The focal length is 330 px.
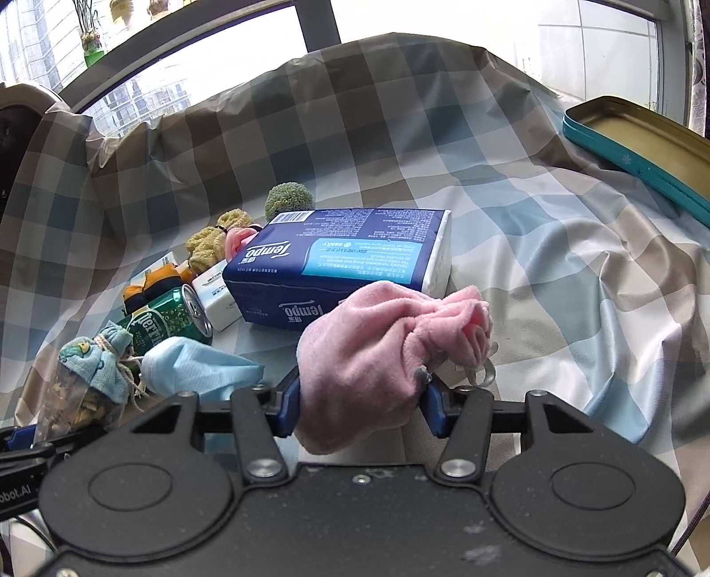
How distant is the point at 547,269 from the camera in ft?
0.82

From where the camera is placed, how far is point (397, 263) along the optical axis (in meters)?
0.21

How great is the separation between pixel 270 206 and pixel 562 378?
1.151 feet

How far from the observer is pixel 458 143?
456 millimetres

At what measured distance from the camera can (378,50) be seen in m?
0.43

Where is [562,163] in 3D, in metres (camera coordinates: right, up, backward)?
(0.269, 0.177, -0.373)

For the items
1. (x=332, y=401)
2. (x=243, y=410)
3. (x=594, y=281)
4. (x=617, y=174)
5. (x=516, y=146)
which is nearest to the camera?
(x=243, y=410)

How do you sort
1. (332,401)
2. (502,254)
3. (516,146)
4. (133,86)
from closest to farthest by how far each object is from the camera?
1. (332,401)
2. (502,254)
3. (516,146)
4. (133,86)

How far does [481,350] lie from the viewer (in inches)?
4.46

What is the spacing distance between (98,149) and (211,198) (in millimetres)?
277

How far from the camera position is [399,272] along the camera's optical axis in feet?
0.66

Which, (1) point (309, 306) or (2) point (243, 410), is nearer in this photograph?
(2) point (243, 410)

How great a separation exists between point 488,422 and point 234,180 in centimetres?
52.6

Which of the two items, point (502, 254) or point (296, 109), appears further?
point (296, 109)

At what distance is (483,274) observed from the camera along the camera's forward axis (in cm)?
25.2

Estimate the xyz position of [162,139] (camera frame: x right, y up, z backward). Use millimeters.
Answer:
(-354, 269, -461)

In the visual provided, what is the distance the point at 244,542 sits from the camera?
3.7 centimetres

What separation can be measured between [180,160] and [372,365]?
0.54 metres

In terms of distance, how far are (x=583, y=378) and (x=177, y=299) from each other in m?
0.31

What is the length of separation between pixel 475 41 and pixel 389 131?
0.46 metres

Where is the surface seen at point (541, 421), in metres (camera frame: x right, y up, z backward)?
(0.044, -0.032, -0.071)

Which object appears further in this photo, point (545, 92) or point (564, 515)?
point (545, 92)

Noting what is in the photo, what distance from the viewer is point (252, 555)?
3.5cm
